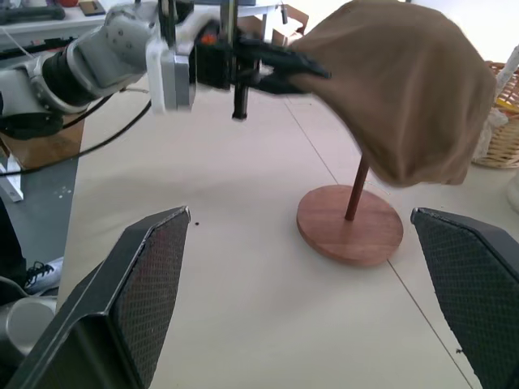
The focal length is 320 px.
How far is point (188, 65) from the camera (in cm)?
25.8
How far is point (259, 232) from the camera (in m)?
0.417
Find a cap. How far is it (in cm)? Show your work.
Position in the image: (405, 90)
Opposite edges: (352, 135), (463, 33)
Span in the image = sqrt((463 - 352)^2 + (135 - 33)^2) = 151 px
Real span ≈ 13.1 cm
Depth = focal length * real span / span in the image = 320 * 13.1 / 151 = 27.8 cm
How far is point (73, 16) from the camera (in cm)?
111.2
